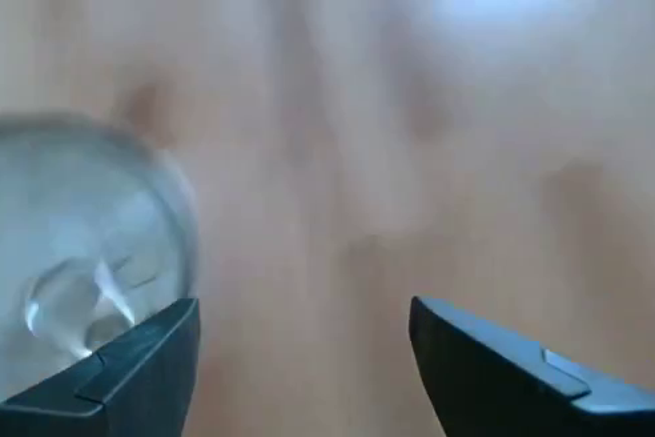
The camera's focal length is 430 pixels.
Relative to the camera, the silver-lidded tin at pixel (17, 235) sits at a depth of 0.14 m.
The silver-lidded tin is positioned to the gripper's left.
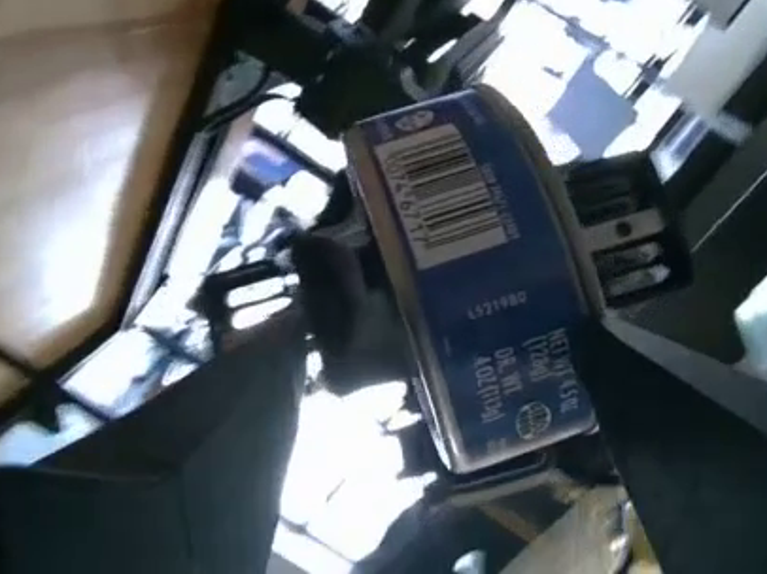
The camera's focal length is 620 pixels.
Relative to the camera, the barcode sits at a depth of 0.11 m.
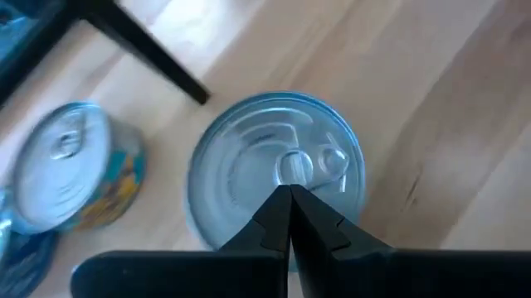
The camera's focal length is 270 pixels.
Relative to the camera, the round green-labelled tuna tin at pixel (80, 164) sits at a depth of 0.17 m.
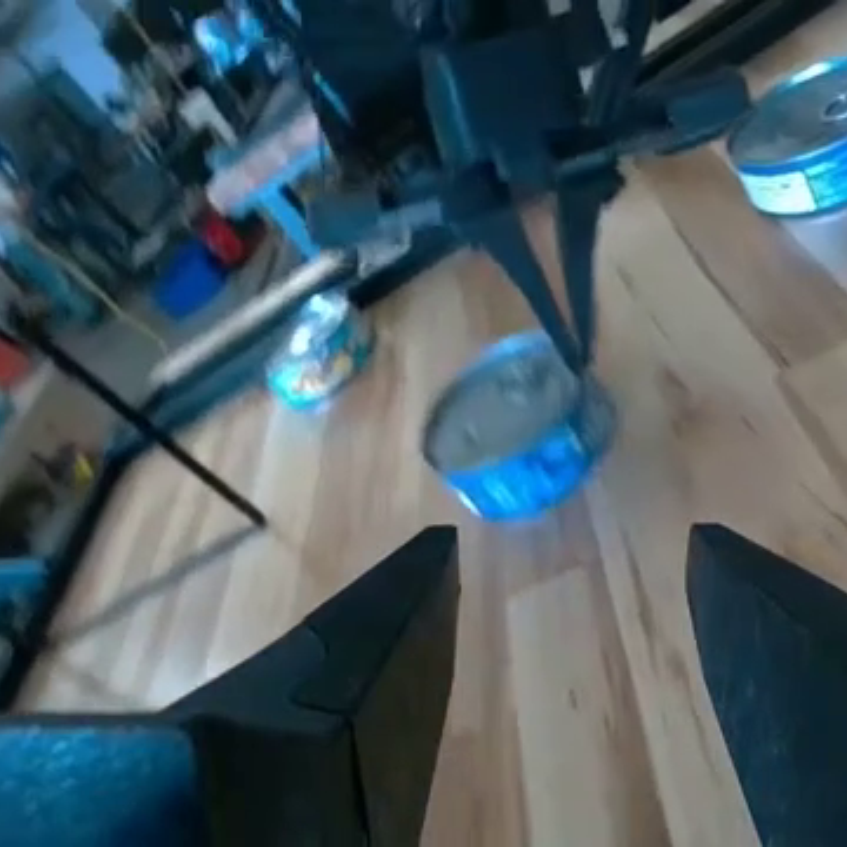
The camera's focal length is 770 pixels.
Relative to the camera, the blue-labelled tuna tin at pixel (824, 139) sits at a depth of 0.34 m.
